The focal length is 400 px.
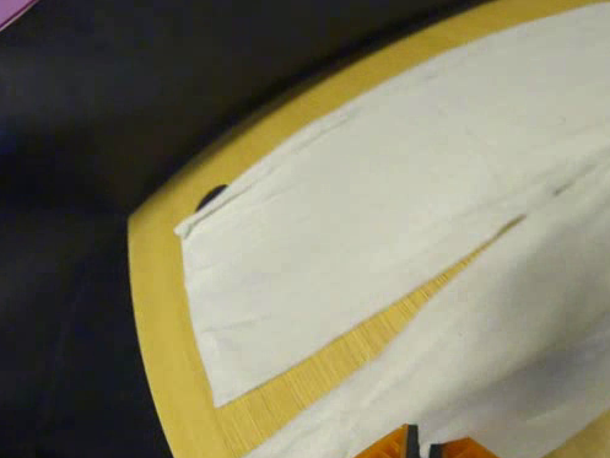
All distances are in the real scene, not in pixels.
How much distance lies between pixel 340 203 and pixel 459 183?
88 millimetres

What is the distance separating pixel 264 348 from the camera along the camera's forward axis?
25.3cm

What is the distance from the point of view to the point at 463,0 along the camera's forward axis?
16.12 inches

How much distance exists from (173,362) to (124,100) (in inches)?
11.15

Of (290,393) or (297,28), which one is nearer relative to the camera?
(290,393)

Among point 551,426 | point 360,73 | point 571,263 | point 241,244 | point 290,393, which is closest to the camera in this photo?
point 551,426

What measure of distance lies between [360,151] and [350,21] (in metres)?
0.212

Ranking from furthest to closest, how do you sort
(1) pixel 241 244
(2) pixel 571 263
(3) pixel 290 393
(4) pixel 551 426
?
(1) pixel 241 244 > (3) pixel 290 393 > (2) pixel 571 263 > (4) pixel 551 426

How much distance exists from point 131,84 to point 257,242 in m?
0.234

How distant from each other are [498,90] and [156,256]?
1.165 ft

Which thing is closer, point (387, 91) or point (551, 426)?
point (551, 426)

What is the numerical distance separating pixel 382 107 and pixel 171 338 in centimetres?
28.6

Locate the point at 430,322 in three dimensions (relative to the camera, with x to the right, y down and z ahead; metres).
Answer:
(0.068, 0.059, 0.204)

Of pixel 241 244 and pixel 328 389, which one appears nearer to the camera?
pixel 328 389

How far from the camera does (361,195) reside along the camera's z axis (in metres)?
0.284

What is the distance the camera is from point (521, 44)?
30.7 cm

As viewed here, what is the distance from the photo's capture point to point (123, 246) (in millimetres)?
434

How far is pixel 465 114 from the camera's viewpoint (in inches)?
11.11

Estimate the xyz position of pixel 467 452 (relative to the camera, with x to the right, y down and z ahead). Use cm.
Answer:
(4.7, 8.1, 9.8)

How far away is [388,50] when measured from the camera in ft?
1.307

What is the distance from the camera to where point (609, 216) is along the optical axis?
17.9cm

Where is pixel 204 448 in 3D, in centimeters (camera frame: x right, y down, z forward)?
(-8.5, 16.9, 23.5)

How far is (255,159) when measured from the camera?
1.231 feet
